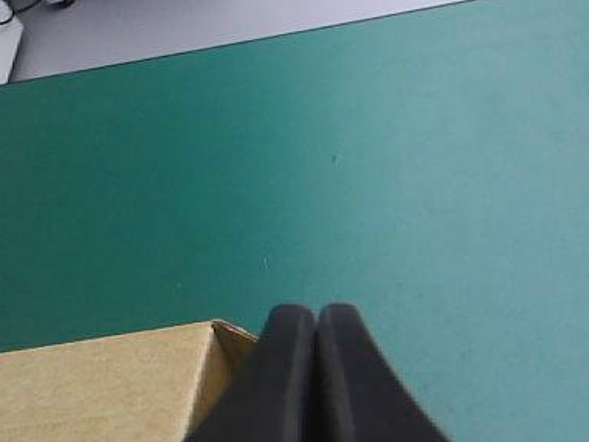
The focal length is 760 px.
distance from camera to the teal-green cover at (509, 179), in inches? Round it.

approximately 19 in

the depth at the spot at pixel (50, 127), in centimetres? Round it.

approximately 65 cm

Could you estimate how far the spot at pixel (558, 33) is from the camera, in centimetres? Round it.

approximately 54 cm

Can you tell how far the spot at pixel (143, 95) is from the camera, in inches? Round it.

approximately 25 in

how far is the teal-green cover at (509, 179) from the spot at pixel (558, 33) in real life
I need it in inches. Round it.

approximately 5 in

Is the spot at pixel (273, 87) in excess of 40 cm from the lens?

yes

